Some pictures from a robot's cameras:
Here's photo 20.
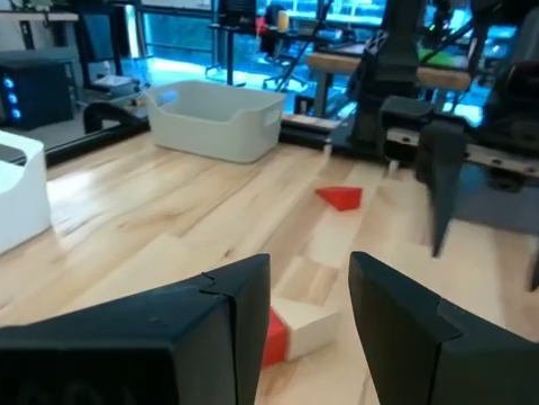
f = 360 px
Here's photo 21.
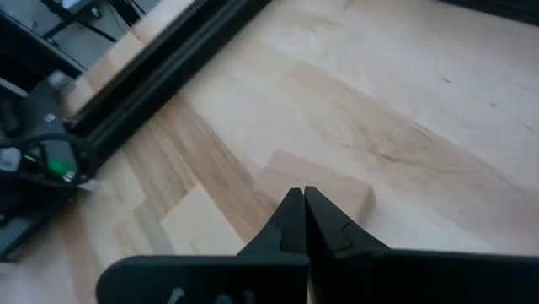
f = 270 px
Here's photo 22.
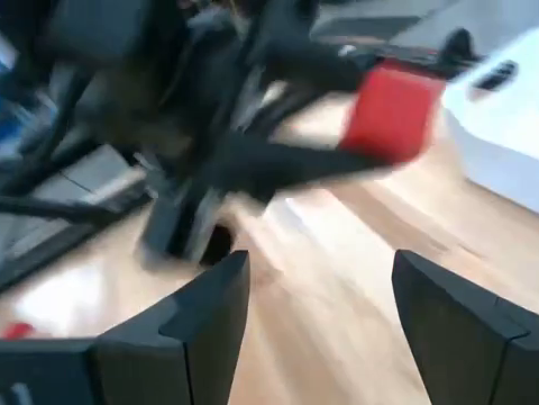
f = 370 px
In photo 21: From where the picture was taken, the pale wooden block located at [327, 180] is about 18 cm away.
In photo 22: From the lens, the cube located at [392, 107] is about 15 cm away.
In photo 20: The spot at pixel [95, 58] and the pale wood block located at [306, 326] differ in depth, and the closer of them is the pale wood block located at [306, 326].
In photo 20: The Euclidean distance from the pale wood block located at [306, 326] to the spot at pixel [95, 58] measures 450 cm.
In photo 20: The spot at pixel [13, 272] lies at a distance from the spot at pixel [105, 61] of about 444 cm.
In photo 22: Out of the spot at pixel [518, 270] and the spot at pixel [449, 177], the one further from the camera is the spot at pixel [449, 177].
